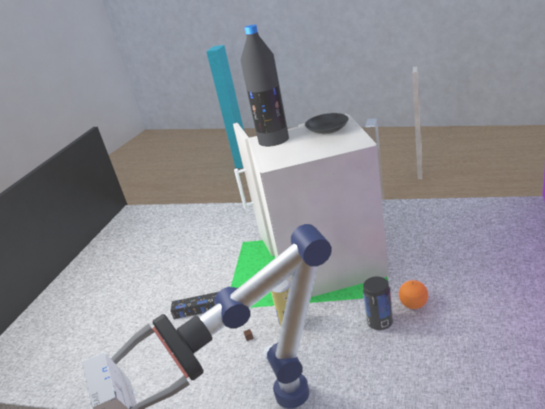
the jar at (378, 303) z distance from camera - 4 ft.
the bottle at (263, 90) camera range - 4 ft.
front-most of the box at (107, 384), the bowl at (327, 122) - The box.
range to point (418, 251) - 5 ft.
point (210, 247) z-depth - 6 ft.
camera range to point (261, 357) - 4 ft.
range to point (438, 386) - 4 ft.
